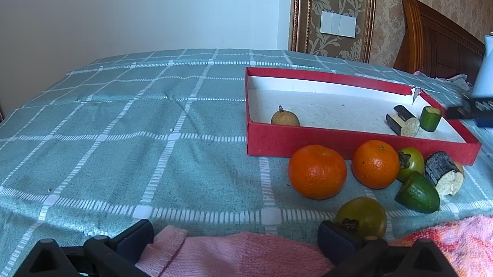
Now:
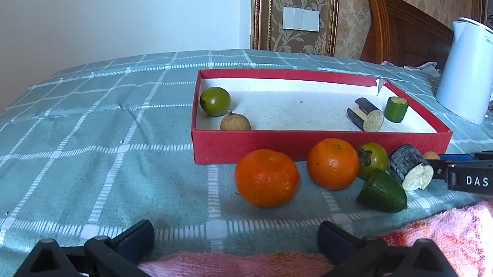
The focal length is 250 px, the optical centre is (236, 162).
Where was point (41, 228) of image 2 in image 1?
[89, 206]
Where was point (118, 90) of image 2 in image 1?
[162, 81]
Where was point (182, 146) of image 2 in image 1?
[233, 137]
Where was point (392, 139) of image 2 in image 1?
[427, 146]
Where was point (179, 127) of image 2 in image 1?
[228, 120]
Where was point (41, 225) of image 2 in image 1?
[89, 203]
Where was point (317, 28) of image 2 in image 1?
[353, 34]
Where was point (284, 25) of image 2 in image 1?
[321, 29]
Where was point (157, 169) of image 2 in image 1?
[210, 157]
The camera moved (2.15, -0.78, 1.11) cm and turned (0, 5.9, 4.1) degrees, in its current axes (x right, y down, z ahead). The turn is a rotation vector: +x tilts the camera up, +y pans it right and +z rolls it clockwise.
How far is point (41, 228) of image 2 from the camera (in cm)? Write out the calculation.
In image 1: (89, 206)
Lens distortion: too large to triangulate
Estimated depth ≈ 14.2 cm
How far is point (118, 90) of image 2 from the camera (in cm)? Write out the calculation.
In image 1: (162, 81)
Lens distortion: too large to triangulate
Estimated depth ≈ 38.0 cm
